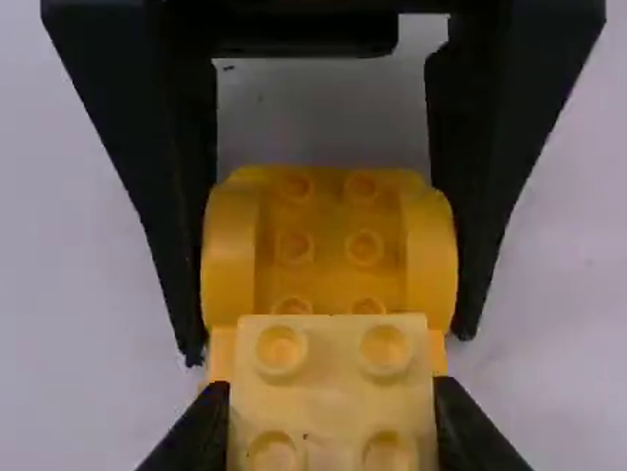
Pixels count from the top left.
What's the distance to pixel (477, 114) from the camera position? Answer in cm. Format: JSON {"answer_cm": 11.1}
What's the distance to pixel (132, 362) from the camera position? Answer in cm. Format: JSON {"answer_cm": 14.1}
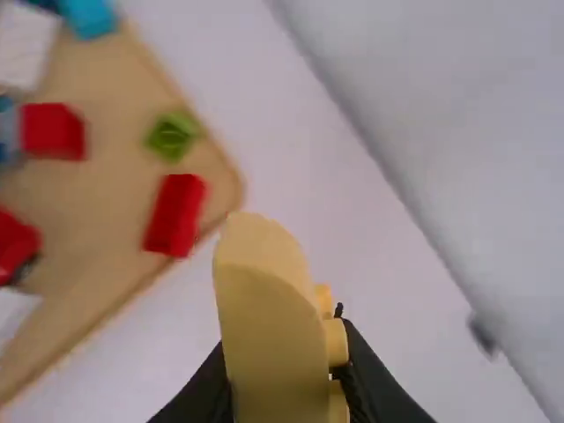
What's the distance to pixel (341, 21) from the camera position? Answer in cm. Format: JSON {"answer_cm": 37.3}
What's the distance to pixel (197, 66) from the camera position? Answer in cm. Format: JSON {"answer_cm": 32.9}
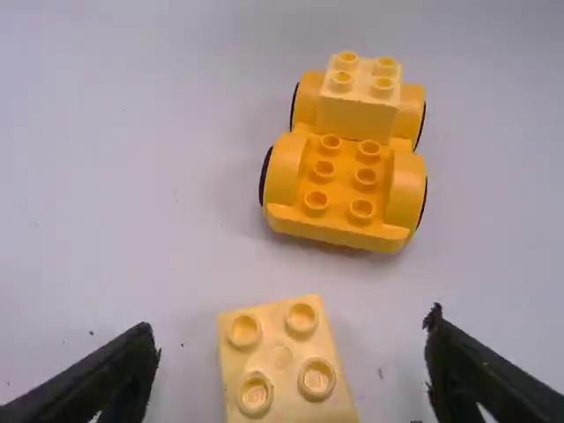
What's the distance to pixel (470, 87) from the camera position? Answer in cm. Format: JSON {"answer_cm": 21.0}
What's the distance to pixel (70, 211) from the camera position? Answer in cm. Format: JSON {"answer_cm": 14.8}
